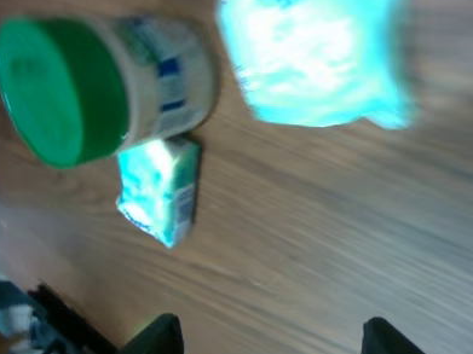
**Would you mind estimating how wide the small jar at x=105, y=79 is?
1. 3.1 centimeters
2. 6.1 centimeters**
2.

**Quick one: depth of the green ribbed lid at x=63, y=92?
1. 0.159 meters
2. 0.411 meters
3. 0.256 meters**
1.

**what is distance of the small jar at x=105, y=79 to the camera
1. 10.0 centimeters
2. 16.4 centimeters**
2.

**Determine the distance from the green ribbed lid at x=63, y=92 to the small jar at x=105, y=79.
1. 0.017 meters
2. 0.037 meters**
1.

